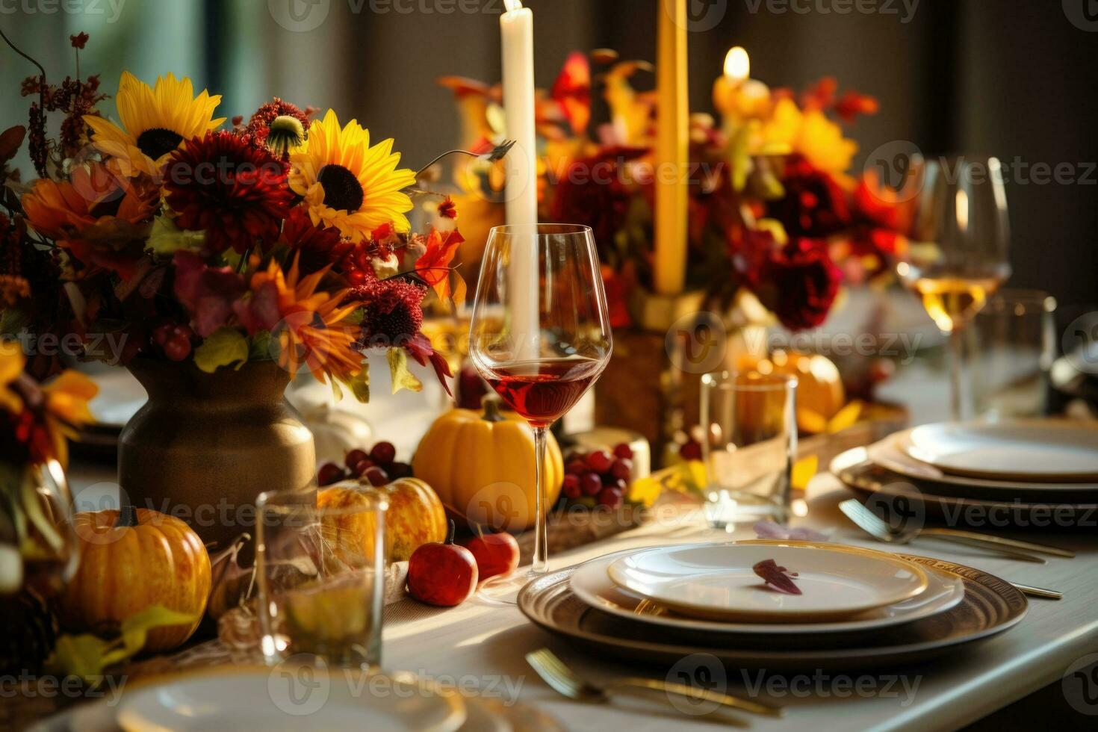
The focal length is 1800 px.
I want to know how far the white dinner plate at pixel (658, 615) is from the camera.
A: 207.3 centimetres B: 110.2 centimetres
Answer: B: 110.2 centimetres
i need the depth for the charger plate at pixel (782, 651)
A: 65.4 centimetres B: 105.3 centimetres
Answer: B: 105.3 centimetres
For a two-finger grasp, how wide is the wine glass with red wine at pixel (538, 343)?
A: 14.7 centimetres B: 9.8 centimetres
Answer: B: 9.8 centimetres
